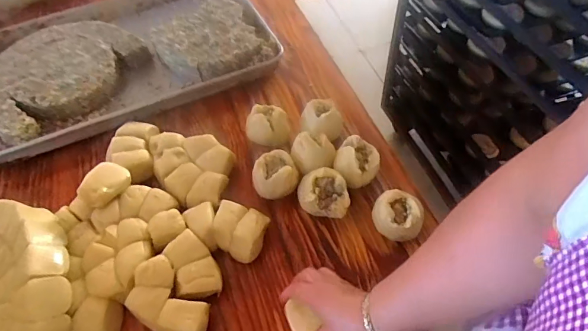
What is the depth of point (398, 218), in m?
0.562
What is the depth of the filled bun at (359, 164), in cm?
65.4
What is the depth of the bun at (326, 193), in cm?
62.2
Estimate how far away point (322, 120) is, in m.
0.679
